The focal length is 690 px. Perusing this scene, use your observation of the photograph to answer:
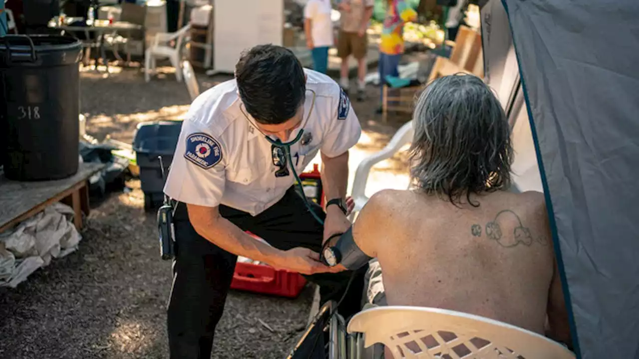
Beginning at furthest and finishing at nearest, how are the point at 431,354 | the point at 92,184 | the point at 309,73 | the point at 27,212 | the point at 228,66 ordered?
the point at 228,66 → the point at 92,184 → the point at 27,212 → the point at 309,73 → the point at 431,354

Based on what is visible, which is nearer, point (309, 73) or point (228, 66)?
point (309, 73)

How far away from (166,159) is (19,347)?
4.93 feet

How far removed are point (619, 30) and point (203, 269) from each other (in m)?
1.61

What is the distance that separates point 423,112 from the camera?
1909 millimetres

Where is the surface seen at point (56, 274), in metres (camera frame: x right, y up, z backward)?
(-1.45, -0.53, -3.79)

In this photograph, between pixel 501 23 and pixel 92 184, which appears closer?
pixel 501 23

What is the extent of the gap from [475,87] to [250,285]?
212cm

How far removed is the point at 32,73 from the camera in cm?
380

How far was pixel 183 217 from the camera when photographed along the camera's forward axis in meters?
2.62

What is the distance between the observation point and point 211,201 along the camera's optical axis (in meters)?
2.38

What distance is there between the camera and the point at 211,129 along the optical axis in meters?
2.37

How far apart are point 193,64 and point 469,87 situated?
8.84 metres

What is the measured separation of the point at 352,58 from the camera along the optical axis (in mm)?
10617

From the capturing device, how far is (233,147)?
247 cm

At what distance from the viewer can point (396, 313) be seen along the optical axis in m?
1.72

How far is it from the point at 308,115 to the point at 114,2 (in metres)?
9.63

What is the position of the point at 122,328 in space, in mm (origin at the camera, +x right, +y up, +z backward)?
(-959, -724, -3336)

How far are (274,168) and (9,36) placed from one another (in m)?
2.12

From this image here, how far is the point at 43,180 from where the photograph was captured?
4023 mm

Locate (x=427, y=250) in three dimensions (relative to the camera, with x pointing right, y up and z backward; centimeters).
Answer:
(29, -19, -186)

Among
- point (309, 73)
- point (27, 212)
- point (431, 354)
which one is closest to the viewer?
point (431, 354)

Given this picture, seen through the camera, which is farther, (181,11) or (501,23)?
(181,11)
